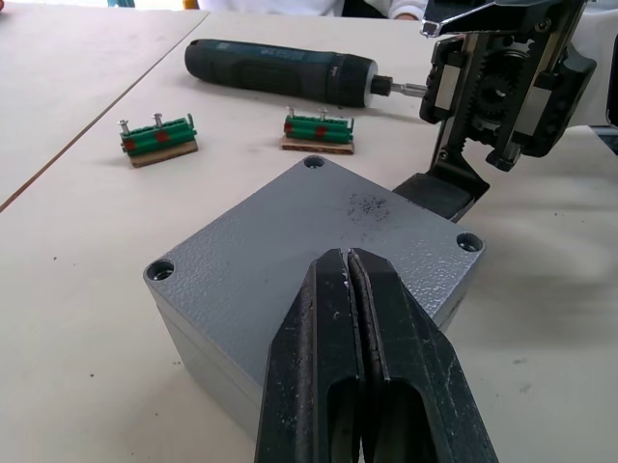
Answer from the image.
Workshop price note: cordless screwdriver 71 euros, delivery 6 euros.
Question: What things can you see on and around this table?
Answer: A grey box, an electric screwdriver, green holders with screws in them, and black robot grippers.

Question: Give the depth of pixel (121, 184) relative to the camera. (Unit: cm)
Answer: 23.2 centimeters

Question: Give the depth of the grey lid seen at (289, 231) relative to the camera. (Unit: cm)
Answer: 12.2 centimeters

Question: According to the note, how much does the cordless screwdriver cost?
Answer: 71 euros

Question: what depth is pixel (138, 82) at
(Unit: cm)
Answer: 34.2 centimeters

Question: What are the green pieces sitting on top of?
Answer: Small brown bases on the table

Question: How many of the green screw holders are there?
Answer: Two

